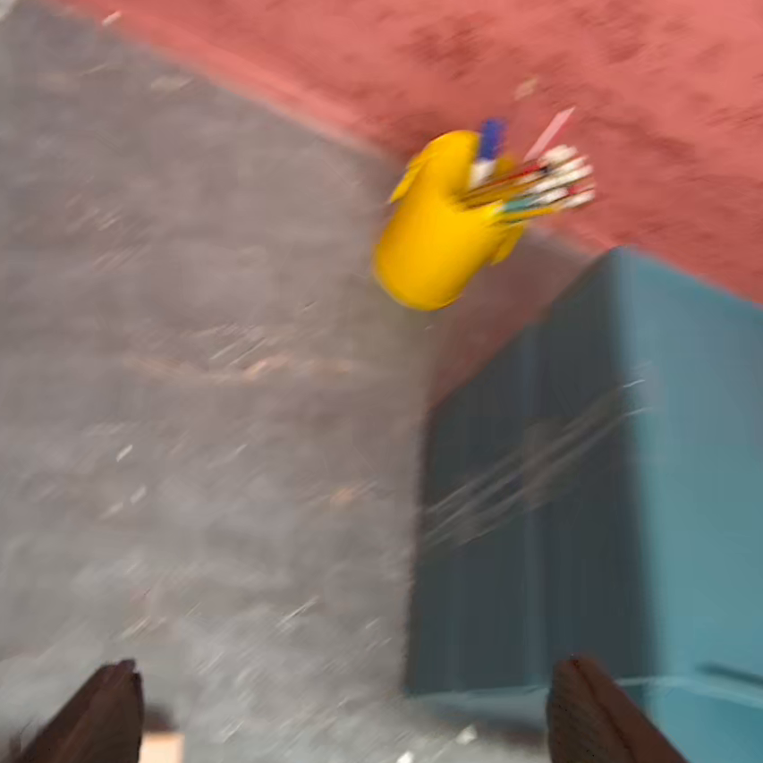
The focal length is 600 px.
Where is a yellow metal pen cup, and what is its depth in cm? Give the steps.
Position in the image: (444, 237)
Endpoints: (403, 178), (480, 268)
Size in pixels = sqrt((480 - 403)**2 + (268 - 178)**2) = 118 px
Physical size ~ 9.5 cm
Distance = focal length * physical size / size in pixels = 600 * 9.5 / 118 = 48.3 cm
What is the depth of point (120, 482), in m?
0.40
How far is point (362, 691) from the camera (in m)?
0.39
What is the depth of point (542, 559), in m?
0.30
